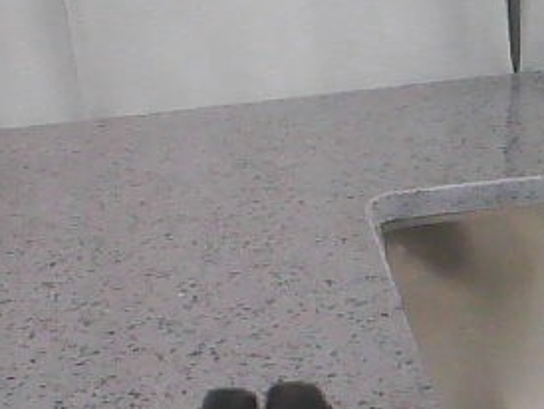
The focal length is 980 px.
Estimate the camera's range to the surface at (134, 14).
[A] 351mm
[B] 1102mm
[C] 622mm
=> [C] 622mm
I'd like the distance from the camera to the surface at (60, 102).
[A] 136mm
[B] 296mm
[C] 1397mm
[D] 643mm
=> [D] 643mm
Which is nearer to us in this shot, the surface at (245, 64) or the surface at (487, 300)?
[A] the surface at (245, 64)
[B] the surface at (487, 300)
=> [B] the surface at (487, 300)
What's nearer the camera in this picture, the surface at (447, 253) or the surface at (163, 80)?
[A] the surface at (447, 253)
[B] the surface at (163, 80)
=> [A] the surface at (447, 253)
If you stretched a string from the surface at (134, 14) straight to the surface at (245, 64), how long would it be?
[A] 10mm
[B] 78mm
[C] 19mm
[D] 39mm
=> [B] 78mm
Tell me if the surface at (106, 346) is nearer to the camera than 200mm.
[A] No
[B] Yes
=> [A] No
